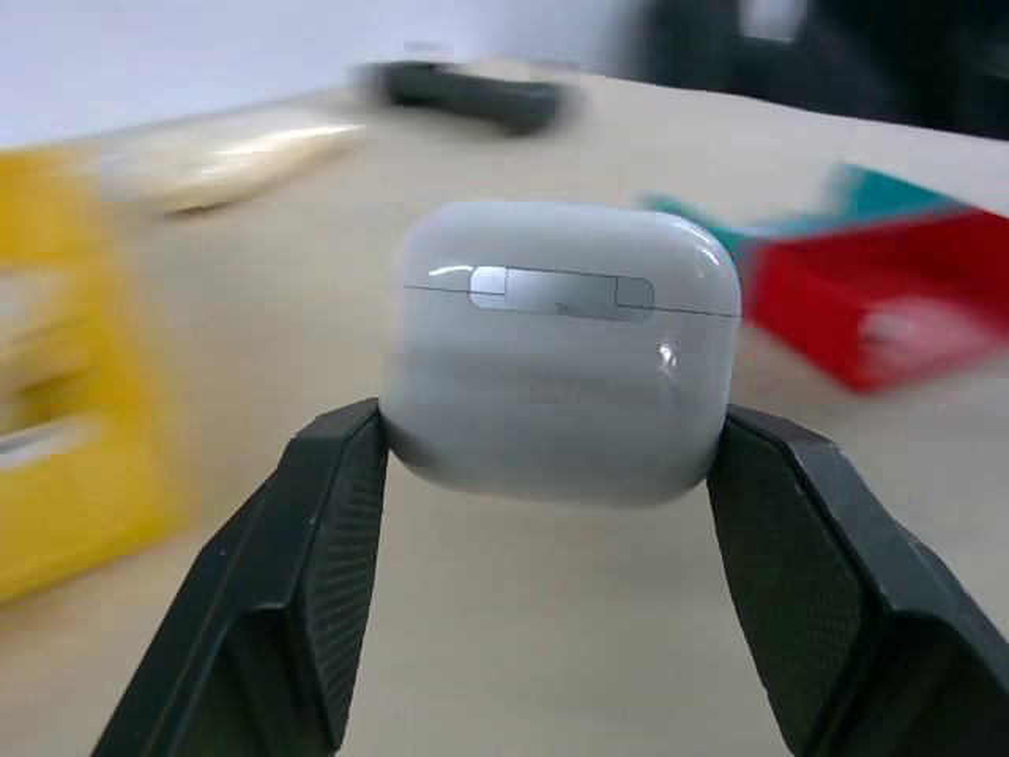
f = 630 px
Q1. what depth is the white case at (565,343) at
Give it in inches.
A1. Estimated at 3.4in.

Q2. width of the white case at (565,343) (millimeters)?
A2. Approximately 47mm.

